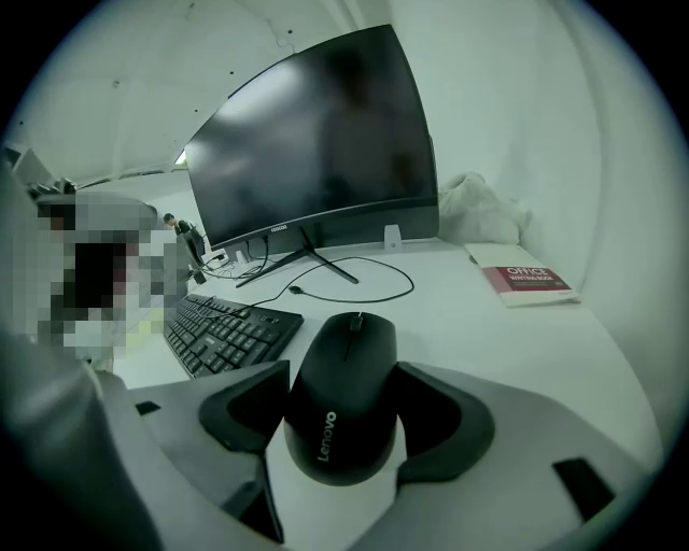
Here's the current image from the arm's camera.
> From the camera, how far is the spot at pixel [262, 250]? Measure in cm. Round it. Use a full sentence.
The estimated depth of the spot at pixel [262, 250] from the camera is 52 centimetres.
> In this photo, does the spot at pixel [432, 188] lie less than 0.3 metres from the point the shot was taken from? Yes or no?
yes
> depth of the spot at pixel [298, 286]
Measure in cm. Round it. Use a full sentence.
Looking through the camera, the spot at pixel [298, 286] is about 29 centimetres away.
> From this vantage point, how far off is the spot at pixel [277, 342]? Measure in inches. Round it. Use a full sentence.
The spot at pixel [277, 342] is at a depth of 6 inches.
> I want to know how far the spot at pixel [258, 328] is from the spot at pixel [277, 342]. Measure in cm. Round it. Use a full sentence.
As the crow flies, the spot at pixel [258, 328] to the spot at pixel [277, 342] is 4 centimetres.
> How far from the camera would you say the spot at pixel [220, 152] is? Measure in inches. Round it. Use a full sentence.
The distance from the camera to the spot at pixel [220, 152] is 11 inches.
